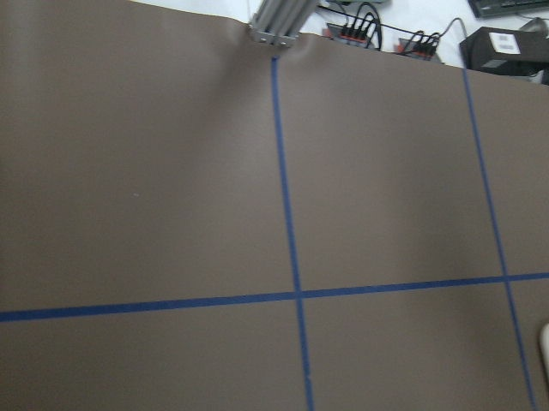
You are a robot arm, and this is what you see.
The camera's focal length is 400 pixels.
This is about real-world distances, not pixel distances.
- How far is point (175, 241) away from point (391, 244)?
- Looks like 32.6 centimetres.
- How far is point (342, 330) from me, looking through this camera?
- Maybe 55.1 centimetres.
- Distance of point (175, 241) from camera < 28 centimetres?
- Nope
- please estimate depth for point (59, 188)
- Point (59, 188) sits about 45.8 centimetres away.
